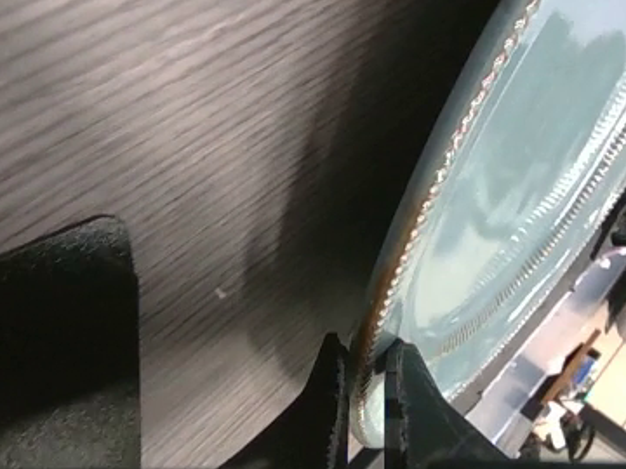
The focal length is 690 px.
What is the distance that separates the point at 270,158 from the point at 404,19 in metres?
0.033

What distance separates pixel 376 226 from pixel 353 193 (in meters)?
0.021

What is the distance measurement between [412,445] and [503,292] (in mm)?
157

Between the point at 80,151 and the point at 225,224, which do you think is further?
the point at 225,224

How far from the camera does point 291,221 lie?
125 millimetres

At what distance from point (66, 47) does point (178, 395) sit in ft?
0.250

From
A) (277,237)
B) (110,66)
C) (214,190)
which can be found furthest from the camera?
(277,237)

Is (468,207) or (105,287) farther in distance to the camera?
(468,207)

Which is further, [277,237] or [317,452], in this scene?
[277,237]

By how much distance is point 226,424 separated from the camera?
15.6cm

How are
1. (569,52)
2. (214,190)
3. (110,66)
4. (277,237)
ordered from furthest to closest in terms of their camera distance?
(569,52) → (277,237) → (214,190) → (110,66)

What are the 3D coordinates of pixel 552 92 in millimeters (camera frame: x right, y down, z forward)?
(60, -36, 168)

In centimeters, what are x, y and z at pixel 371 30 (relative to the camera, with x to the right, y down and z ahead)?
(0.9, -3.2, 10.9)

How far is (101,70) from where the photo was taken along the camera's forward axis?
0.245 ft

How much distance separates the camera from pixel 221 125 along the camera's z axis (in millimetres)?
94

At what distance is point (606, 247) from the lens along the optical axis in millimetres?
528

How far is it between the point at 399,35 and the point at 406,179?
0.045 metres

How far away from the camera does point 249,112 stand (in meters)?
0.097

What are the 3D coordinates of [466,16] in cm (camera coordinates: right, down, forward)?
(3.0, -4.2, 13.2)

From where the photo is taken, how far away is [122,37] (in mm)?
74

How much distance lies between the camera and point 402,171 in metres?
0.151

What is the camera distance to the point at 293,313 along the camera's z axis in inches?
5.88

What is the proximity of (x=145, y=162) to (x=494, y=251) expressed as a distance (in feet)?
0.460
